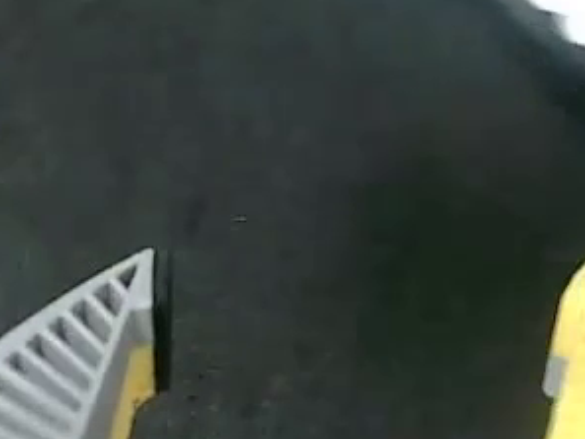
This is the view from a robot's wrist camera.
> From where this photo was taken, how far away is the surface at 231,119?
18.5 cm.
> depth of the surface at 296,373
18.6 cm.
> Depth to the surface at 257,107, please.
18.5 cm.
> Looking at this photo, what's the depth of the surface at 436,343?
18.8 cm.
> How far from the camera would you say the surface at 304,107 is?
18.6 cm.
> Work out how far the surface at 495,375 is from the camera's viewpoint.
18.9 cm.
